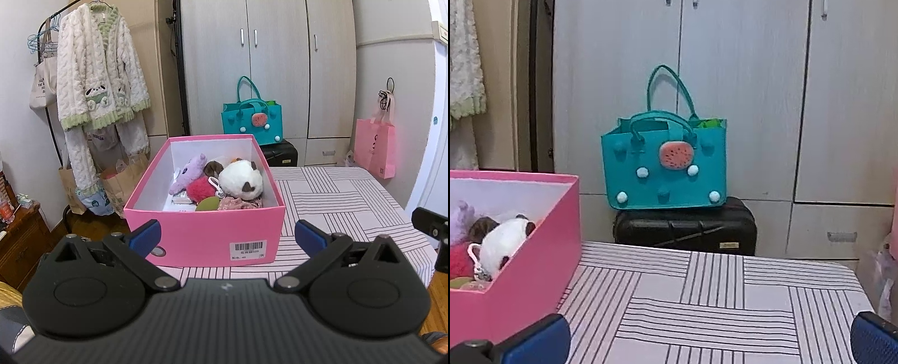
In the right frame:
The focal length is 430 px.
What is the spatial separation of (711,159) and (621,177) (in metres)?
0.225

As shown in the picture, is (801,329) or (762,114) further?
(762,114)

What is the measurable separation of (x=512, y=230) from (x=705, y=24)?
2.947 ft

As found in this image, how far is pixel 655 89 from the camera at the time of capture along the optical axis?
46.62 inches

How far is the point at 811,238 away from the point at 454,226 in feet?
3.579

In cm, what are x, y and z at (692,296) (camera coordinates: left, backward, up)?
(-2.0, -48.5, -13.0)

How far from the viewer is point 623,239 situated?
1.058m

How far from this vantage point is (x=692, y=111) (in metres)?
1.194

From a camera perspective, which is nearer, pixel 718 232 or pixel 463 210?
pixel 463 210

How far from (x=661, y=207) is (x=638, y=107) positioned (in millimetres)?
299

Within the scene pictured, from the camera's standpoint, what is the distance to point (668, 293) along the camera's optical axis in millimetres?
490

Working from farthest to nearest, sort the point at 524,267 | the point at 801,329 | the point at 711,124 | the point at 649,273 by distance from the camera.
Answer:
1. the point at 711,124
2. the point at 649,273
3. the point at 801,329
4. the point at 524,267

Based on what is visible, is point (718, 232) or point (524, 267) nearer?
point (524, 267)

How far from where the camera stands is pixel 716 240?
41.66 inches

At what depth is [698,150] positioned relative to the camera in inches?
41.32

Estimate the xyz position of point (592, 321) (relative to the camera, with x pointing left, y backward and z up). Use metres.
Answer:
(0.085, -0.428, -0.142)

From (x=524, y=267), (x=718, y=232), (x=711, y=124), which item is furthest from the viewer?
(x=711, y=124)

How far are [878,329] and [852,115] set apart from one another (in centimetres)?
120.1

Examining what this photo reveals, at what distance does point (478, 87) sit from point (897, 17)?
1241 millimetres

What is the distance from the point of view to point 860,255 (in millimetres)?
1308

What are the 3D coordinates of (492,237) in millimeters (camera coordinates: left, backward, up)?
(185, -414, -54)

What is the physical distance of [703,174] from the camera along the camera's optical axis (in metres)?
1.068

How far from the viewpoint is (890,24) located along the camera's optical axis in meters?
1.106
